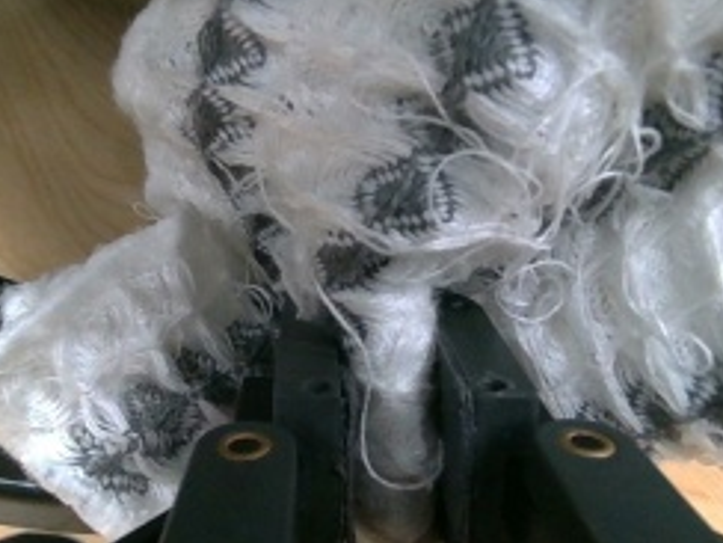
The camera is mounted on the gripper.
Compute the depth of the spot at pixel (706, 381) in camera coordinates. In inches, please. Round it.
4
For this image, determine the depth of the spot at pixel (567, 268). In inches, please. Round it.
4
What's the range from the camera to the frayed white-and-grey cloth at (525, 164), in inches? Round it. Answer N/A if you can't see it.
3
